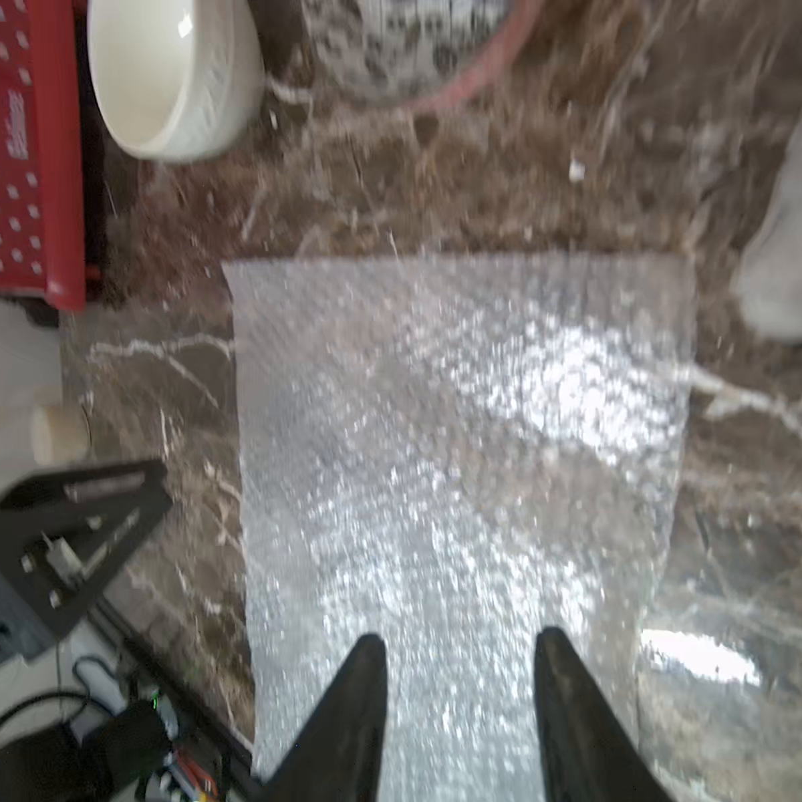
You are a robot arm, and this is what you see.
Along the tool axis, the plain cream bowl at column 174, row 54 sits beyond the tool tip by 11 inches.
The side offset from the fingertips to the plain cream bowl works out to 7 inches to the left.
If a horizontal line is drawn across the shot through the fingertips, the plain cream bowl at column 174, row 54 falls above it.
